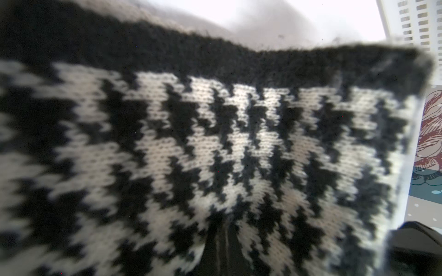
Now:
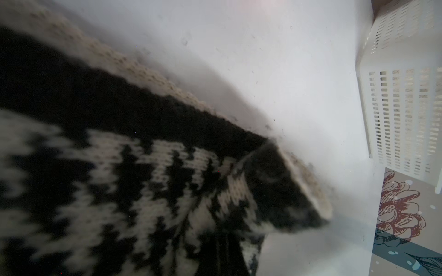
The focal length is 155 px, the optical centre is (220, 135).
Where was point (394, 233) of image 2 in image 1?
[439, 168]
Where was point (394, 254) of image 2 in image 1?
[439, 192]
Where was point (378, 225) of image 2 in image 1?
[417, 162]
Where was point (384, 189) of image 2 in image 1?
[426, 117]
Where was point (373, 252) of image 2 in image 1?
[411, 194]
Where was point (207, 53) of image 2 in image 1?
out of view
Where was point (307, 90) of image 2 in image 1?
out of view
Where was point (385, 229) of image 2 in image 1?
[428, 165]
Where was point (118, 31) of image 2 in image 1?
out of view
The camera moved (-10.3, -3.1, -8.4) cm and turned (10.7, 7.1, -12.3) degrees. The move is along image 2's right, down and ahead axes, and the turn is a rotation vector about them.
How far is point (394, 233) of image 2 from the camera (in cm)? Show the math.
Same point in image 1: (439, 168)
Lens distortion: small, but non-square pixels can throw off triangulation
Depth by eye ≈ 56.3 cm
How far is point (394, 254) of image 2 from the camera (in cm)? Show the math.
Same point in image 1: (439, 192)
Lens distortion: small, but non-square pixels can throw off triangulation
Depth by eye ≈ 54.8 cm
